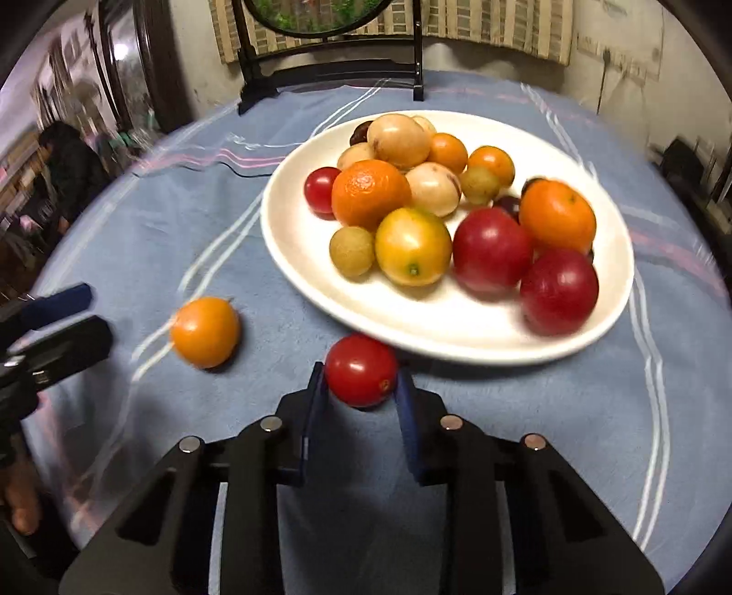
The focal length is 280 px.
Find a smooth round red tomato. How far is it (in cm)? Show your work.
Pixel: (362, 368)
Endpoints: (327, 355), (393, 388)
Size in the image = √((393 - 327)² + (388 - 355)²) = 74 px
Physical size ≈ 3.0 cm
Depth = focal length · physical size / size in the image = 280 · 3.0 / 74 = 11.4 cm
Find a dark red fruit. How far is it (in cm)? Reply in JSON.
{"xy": [560, 290], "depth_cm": 9.3}
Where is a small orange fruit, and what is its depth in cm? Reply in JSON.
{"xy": [207, 327], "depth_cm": 11.8}
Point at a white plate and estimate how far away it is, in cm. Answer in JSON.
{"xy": [443, 323], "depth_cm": 13.3}
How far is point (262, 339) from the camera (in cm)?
14.1
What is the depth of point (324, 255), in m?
0.162
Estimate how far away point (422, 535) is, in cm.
8.2
